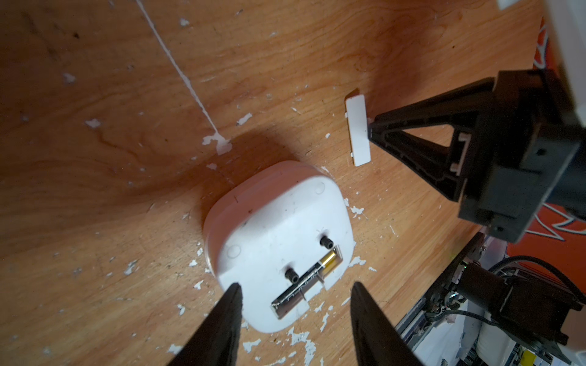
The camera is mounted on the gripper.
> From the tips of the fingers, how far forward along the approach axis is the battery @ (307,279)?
Around 1.2 in
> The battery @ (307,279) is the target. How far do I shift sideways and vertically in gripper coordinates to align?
0.3 in to the right, then 1.2 in down
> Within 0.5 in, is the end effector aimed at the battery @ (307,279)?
No
